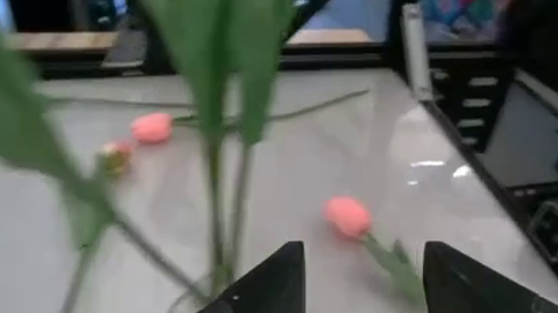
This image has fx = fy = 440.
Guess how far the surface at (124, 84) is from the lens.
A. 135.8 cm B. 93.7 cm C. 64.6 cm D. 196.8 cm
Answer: C. 64.6 cm
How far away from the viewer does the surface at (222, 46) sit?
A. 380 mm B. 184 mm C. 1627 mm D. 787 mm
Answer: B. 184 mm
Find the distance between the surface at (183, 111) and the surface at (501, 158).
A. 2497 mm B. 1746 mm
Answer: B. 1746 mm
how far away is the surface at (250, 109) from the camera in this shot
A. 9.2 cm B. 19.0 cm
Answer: B. 19.0 cm
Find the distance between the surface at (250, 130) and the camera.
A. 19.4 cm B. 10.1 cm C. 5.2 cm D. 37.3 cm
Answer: A. 19.4 cm
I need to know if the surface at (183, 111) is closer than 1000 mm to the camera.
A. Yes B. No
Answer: A. Yes
